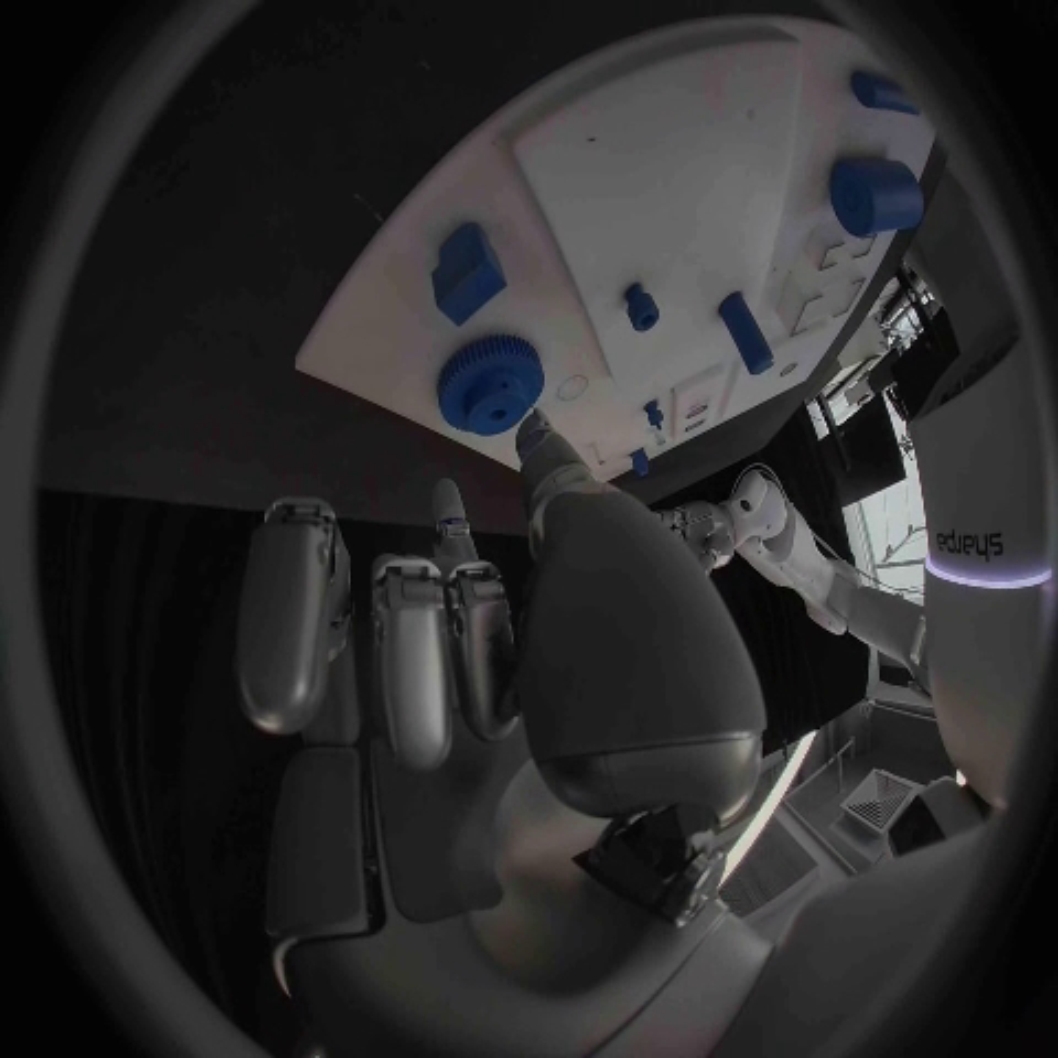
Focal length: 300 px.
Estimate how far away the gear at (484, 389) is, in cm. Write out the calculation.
Physical size ≈ 5.8 cm
Opposite edges: (449, 425), (530, 344)
Size in pixels = sqrt((530 - 449)^2 + (425 - 344)^2) = 115 px
Distance from the camera = focal length * physical size / size in pixels = 300 * 5.8 / 115 = 15.1 cm
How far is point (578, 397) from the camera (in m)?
0.21
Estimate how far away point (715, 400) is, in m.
0.26
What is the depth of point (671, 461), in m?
0.45
